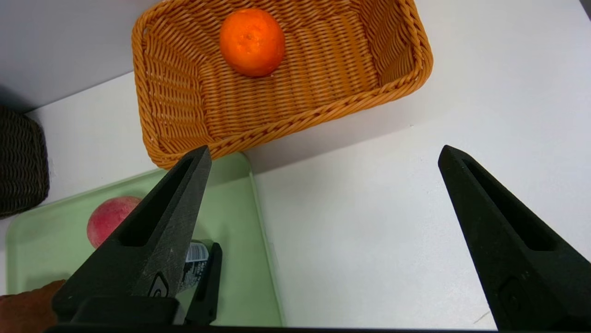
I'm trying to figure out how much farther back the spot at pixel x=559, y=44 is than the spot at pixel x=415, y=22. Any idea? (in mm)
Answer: 58
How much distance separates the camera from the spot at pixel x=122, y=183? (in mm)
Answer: 406
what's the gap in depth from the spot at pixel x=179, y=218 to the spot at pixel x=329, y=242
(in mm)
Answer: 252
